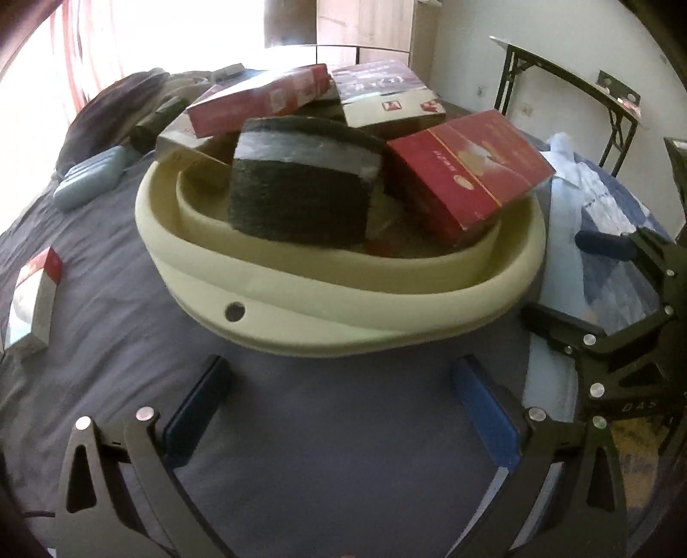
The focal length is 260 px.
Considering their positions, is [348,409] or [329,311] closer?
[329,311]

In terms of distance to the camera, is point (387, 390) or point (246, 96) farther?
point (387, 390)

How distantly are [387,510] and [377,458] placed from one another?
0.028m

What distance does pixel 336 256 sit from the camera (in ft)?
0.292

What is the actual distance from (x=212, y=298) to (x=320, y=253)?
3.9 cm

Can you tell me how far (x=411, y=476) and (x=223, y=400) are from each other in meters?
0.095

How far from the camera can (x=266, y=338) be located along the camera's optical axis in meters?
0.073

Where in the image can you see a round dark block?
[301,189]

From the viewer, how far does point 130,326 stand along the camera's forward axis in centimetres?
12.2

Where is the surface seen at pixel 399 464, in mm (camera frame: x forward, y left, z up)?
(98, -27, -82)

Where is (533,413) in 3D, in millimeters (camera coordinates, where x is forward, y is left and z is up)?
(66, -67, -45)

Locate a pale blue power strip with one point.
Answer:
[92,176]

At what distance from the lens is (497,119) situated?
0.341 ft

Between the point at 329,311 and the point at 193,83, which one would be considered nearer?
the point at 329,311

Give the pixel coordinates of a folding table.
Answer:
[566, 76]

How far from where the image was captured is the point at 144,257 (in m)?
0.149

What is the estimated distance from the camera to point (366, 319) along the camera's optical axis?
2.83 inches

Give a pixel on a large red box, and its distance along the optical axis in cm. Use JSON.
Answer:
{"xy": [468, 168], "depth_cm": 9.5}

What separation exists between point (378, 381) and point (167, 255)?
0.351 ft

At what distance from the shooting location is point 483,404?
0.085 m

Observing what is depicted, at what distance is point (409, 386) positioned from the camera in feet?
0.398

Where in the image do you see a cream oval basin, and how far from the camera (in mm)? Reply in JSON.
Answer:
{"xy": [352, 318], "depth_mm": 72}
